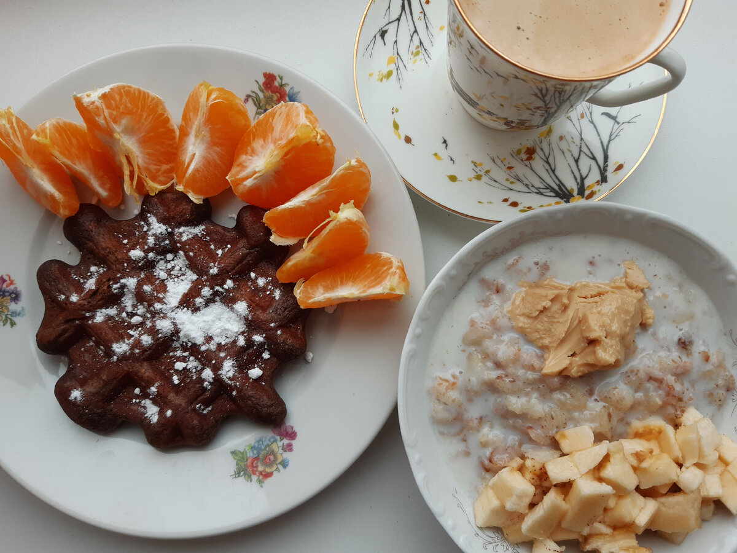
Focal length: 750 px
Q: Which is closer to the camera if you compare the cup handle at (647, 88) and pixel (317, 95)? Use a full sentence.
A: Of the cup handle at (647, 88) and pixel (317, 95), nearest the camera position is the cup handle at (647, 88).
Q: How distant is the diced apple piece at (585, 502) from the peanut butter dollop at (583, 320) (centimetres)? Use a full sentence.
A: The segment joining the peanut butter dollop at (583, 320) and the diced apple piece at (585, 502) has a length of 6.9 cm.
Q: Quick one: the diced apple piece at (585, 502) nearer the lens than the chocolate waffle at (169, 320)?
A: yes
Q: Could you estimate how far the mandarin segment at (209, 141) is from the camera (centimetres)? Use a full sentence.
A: Relative to the camera, the mandarin segment at (209, 141) sits at a depth of 31.8 cm.
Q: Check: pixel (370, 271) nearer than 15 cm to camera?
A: no
